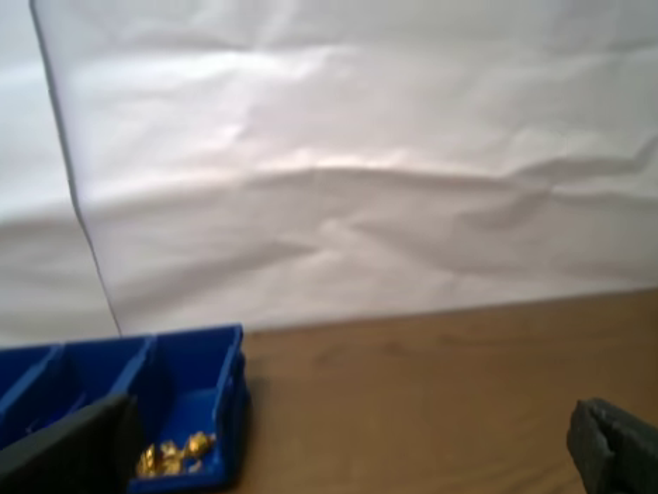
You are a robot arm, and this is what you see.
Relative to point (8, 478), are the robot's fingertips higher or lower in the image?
higher
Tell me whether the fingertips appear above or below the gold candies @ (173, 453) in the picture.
above
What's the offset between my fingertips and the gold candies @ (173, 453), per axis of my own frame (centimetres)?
left 17.6 cm, down 28.5 cm, forward 20.9 cm
